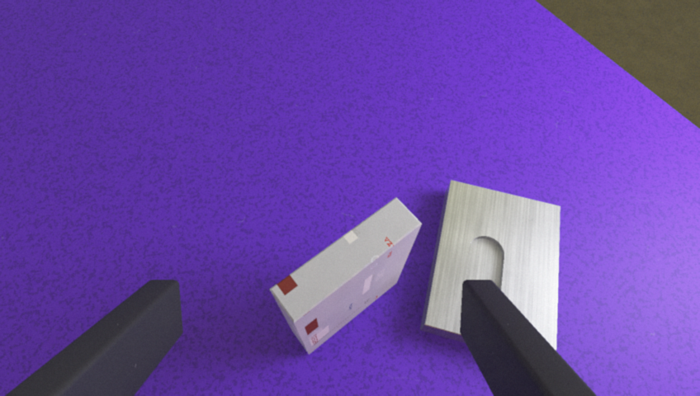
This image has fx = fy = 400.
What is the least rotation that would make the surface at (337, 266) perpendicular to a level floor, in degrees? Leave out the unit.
90
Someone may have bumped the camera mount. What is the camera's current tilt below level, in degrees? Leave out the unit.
62
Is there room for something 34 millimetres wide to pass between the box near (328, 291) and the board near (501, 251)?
Nope
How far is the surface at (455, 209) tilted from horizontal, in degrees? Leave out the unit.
0
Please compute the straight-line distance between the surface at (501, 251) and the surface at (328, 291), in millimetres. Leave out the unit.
169
